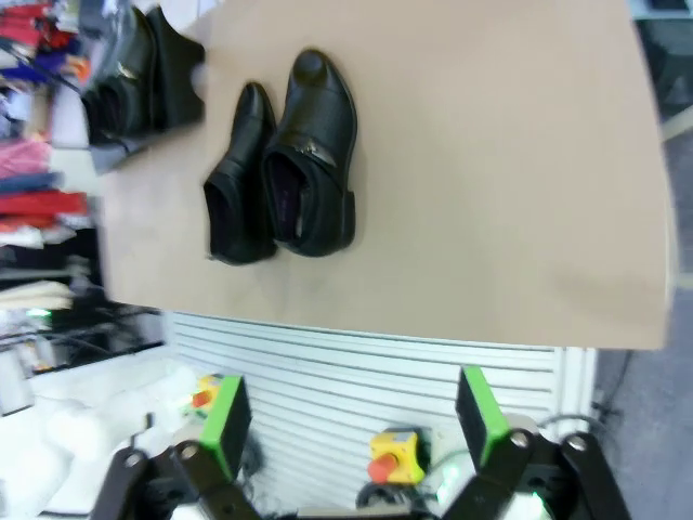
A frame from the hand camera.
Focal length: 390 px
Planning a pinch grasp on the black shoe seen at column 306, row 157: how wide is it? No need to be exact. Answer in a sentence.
That'd be about 4 inches.
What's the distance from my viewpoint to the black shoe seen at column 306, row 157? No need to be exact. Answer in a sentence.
The camera is 16 inches from the black shoe seen at column 306, row 157.
